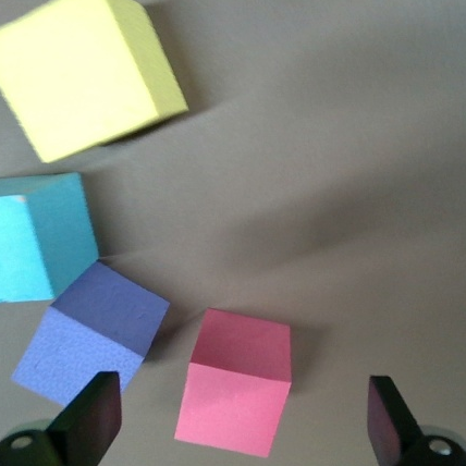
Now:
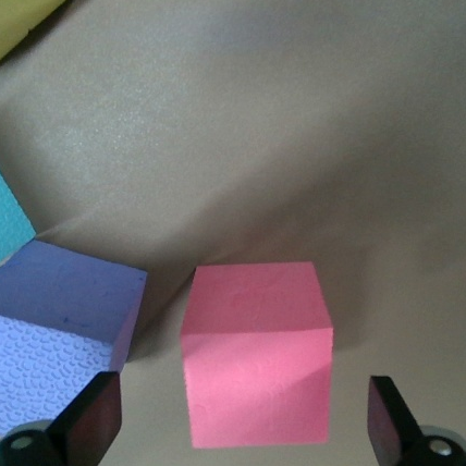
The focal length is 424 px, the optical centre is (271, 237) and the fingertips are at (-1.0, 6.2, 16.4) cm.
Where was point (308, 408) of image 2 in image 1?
[261, 431]
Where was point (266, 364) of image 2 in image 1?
[241, 395]
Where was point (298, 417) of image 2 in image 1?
[252, 435]
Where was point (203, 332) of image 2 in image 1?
[203, 364]
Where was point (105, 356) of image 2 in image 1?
[136, 364]
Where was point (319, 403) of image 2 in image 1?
[269, 429]
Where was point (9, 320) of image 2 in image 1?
[81, 325]
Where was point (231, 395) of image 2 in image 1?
[211, 410]
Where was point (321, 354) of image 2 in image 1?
[279, 397]
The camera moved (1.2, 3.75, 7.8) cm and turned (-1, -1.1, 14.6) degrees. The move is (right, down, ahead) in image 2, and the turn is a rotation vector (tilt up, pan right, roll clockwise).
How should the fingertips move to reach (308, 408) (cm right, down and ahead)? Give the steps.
In image 1: (261, 431)
Lens distortion: small
With the camera's turn undone = (261, 431) rotated by (1, 1.1, -14.6) degrees = (317, 418)
Parallax in y = 418 - 408 = 10 px
Pixels from centre = 418 - 237 = 181 px
Depth = (focal length · move down - pixels from centre · move ahead) / parallax = (424 · 3.75 - 181 · 7.8) / 10 = (1590 - 1411.8) / 10 = 178.2 / 10 = 17.8 cm
Right of the camera = (x - centre x) · depth / focal length = (308 - 271) · 17.8 / 424 = 1.6 cm
Down from the camera = (y - centre y) · depth / focal length = (408 - 237) · 17.8 / 424 = 7.2 cm
Offset = (right, down, depth) - fingertips = (1.6, 7.2, 17.8) - (-1.0, 6.2, 16.4) = (2.6, 1.0, 1.4) cm
Would closing now pinch that exact spot? maybe
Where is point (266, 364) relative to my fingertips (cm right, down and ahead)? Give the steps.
In image 1: (241, 395)
Lens distortion: small
With the camera's turn undone = (241, 395) rotated by (1, 1.1, -14.6) degrees = (289, 388)
Parallax in y = 388 - 364 = 24 px
Pixels from centre = 388 - 237 = 151 px
Depth = (focal length · move down - pixels from centre · move ahead) / parallax = (424 · 3.75 - 151 · 7.8) / 24 = (1590 - 1177.8) / 24 = 412.2 / 24 = 17.2 cm
Right of the camera = (x - centre x) · depth / focal length = (266 - 271) · 17.2 / 424 = -0.2 cm
Down from the camera = (y - centre y) · depth / focal length = (364 - 237) · 17.2 / 424 = 5.2 cm
Offset = (right, down, depth) - fingertips = (-0.2, 5.2, 17.2) - (-1.0, 6.2, 16.4) = (0.8, -1.0, 0.8) cm
Would closing now pinch that exact spot? maybe
